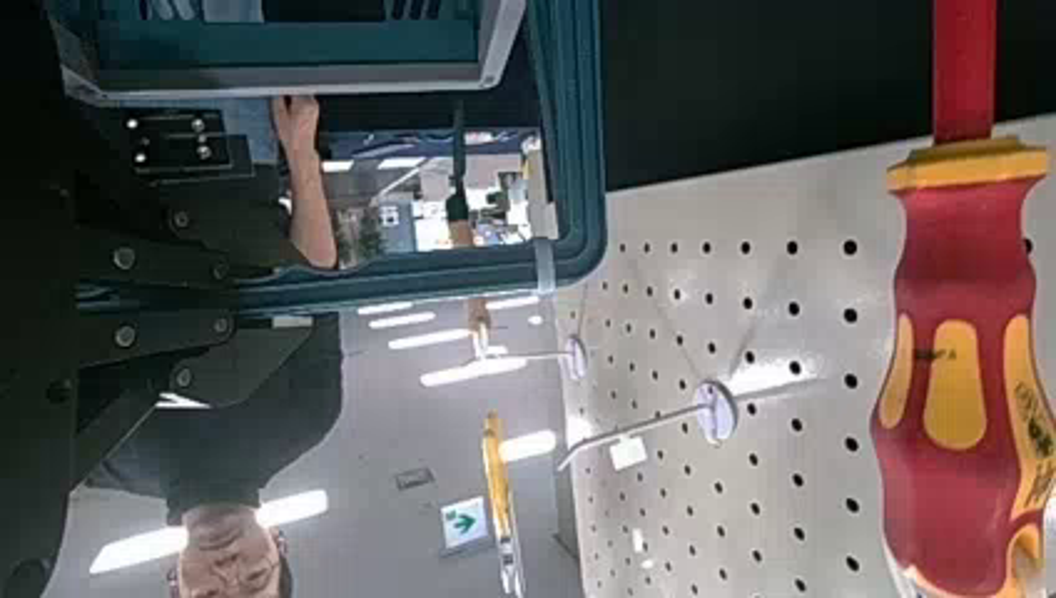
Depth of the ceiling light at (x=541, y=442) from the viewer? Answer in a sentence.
It's roughly 3.535 m from the lens.
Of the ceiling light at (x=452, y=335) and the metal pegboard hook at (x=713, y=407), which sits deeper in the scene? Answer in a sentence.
The ceiling light, it's more distant.
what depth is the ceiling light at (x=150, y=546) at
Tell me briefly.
Somewhere near 2.998 m.
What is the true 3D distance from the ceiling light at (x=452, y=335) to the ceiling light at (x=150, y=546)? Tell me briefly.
Approximately 2.177 m.
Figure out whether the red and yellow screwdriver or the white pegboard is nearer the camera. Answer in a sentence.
Pretty sure it's the red and yellow screwdriver.
